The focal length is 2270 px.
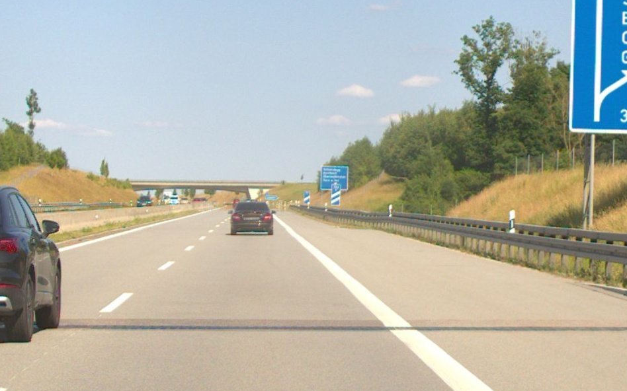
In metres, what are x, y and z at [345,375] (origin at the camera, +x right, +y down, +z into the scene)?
(0.27, 1.51, 19.16)

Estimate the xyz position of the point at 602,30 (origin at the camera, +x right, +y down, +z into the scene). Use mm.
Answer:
(8167, -4646, 64367)

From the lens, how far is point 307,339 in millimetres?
23690

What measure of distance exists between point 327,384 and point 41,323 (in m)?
5.82

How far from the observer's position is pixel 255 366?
20.0 metres

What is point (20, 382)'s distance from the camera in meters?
18.1

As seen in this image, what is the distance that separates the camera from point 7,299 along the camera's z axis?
2029 centimetres

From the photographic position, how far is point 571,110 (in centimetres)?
6444

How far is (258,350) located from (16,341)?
256 cm

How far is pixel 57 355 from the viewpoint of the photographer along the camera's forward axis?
20963 mm

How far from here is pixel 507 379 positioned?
18.8 meters

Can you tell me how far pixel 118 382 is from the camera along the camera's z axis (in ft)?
59.7

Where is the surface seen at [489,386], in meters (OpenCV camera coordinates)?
(1.41, 1.52, 18.18)

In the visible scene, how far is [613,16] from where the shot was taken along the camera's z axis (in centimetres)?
6434

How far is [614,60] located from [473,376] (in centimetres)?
4614

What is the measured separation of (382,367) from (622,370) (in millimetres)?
2094
